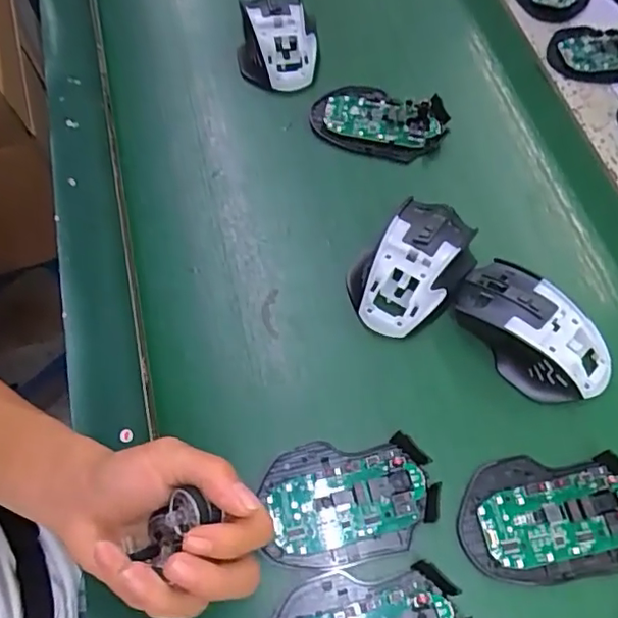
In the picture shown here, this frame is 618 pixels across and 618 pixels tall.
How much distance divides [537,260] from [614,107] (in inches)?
7.37

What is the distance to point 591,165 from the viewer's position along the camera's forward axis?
495mm

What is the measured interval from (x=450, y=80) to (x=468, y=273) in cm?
65.8

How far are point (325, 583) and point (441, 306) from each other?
0.658ft

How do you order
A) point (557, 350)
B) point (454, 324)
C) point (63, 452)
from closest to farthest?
point (63, 452)
point (557, 350)
point (454, 324)

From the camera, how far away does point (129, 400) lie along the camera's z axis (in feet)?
1.304

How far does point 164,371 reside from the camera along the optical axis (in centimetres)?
42.6

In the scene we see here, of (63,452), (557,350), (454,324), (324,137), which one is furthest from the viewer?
(324,137)

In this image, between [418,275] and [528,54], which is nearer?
[418,275]

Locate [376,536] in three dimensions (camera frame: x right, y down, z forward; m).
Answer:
(0.041, 0.139, 0.351)

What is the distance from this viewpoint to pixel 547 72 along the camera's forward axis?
53.0 centimetres

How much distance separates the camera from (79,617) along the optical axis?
0.443 meters

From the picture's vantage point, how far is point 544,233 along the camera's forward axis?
1.531 feet

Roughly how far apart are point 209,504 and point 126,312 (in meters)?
0.188

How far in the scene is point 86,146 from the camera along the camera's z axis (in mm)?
484

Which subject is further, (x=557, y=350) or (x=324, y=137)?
(x=324, y=137)

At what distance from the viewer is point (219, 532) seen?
0.276 metres

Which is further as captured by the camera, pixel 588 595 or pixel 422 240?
pixel 422 240

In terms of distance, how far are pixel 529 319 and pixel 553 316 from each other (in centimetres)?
1.6

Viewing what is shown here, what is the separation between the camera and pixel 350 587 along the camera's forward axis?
0.342 m

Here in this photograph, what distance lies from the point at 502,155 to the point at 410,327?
19.8cm

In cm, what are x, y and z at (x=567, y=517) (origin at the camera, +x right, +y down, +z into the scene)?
(16.1, 13.0, 35.7)

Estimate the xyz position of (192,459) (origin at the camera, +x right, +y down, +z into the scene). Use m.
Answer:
(-0.060, 0.077, 0.293)
